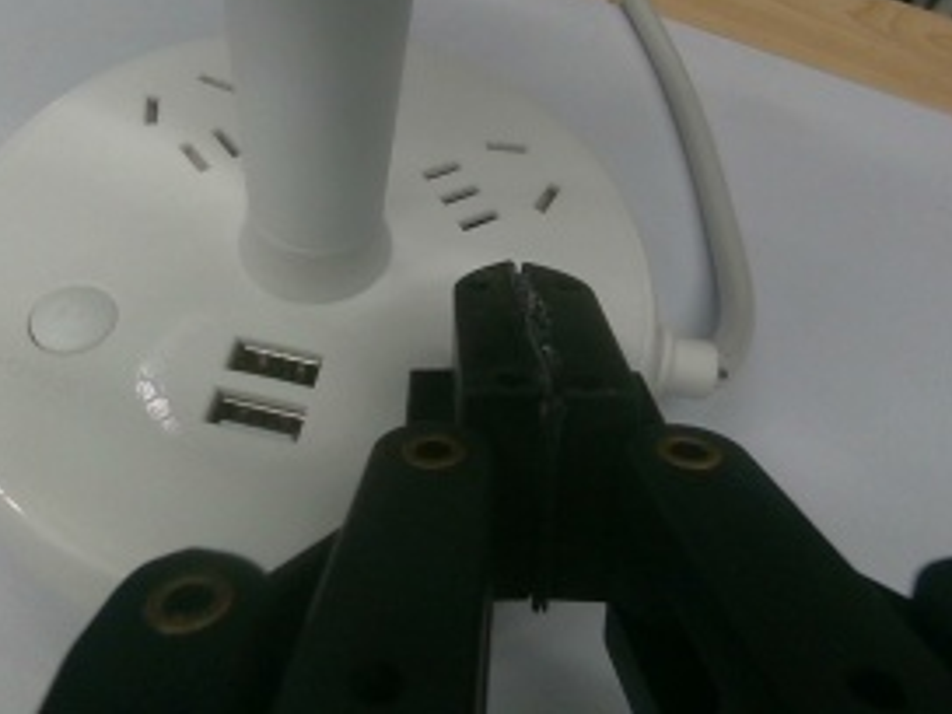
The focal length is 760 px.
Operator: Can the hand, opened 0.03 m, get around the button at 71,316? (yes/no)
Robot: Yes.
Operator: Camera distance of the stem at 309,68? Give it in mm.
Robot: It's 86 mm away.
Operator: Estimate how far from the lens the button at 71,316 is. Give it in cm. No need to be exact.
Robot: 11 cm.
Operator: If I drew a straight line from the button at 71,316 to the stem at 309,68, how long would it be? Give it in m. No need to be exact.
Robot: Around 0.06 m.
